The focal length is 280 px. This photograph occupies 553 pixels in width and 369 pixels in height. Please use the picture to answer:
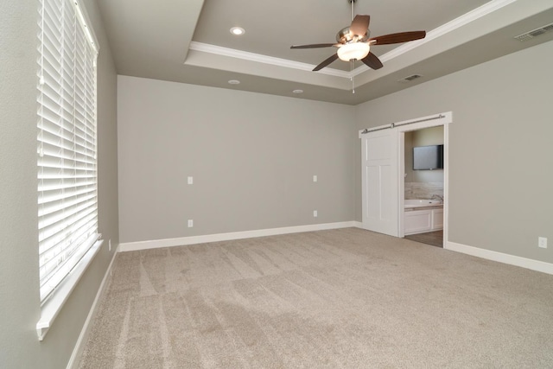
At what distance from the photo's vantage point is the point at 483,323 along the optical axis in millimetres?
2201

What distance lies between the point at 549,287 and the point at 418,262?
126cm

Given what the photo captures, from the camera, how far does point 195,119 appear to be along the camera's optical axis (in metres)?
4.87

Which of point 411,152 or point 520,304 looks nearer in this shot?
point 520,304

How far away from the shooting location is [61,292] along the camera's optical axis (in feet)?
4.73

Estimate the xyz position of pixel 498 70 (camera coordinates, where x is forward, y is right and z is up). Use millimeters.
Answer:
(3773, 2947, 1516)

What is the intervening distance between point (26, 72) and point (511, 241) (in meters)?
4.91

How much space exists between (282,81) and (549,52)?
3.38 m

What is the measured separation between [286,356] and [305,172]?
428 cm

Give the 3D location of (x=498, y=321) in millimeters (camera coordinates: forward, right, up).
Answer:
(2242, 1758, -1079)

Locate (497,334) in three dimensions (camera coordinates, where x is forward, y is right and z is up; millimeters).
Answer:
(2057, 1600, -1083)

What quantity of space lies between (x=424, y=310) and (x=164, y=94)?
15.1ft

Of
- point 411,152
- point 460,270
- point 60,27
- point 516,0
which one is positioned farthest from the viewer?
point 411,152

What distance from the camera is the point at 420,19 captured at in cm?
342

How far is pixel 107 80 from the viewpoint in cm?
338

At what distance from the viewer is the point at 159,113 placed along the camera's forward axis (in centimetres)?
463

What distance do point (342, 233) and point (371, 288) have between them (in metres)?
2.69

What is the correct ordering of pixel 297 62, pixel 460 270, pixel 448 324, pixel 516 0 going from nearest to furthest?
pixel 448 324, pixel 516 0, pixel 460 270, pixel 297 62

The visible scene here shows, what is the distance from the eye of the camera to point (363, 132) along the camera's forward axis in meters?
6.05

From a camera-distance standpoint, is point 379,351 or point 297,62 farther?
point 297,62

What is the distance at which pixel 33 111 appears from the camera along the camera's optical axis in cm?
116

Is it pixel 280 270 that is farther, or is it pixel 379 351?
pixel 280 270

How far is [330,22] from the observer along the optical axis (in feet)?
11.4
